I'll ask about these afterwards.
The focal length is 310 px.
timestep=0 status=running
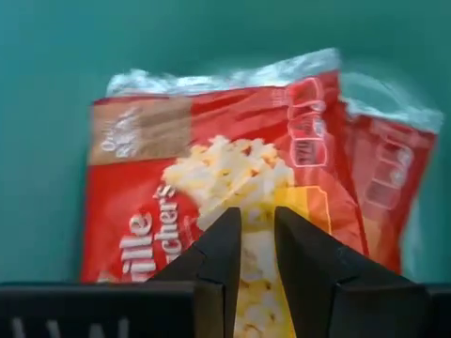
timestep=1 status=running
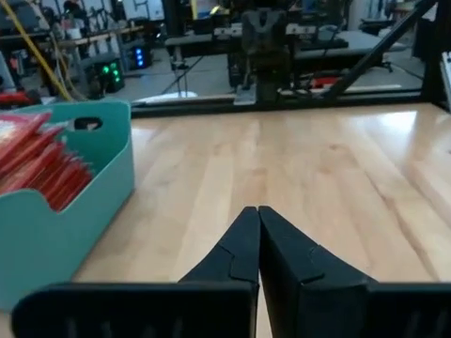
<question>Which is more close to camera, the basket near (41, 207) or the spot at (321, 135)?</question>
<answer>the basket near (41, 207)</answer>
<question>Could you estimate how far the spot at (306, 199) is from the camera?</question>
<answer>39.0 cm</answer>
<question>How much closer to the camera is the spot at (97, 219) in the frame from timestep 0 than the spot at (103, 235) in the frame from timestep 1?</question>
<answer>24.4 cm</answer>
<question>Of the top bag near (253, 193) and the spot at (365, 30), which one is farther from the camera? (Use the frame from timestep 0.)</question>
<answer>the spot at (365, 30)</answer>
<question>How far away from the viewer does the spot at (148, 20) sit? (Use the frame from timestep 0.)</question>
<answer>14.4 cm</answer>
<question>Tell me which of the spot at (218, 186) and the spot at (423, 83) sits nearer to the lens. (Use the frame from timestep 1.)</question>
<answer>the spot at (218, 186)</answer>
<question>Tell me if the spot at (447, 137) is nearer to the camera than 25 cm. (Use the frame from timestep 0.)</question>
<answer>yes</answer>
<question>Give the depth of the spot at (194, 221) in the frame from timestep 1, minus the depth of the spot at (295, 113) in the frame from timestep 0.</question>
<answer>25.1 cm</answer>
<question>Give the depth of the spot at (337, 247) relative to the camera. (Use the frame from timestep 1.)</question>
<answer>31.0 cm</answer>
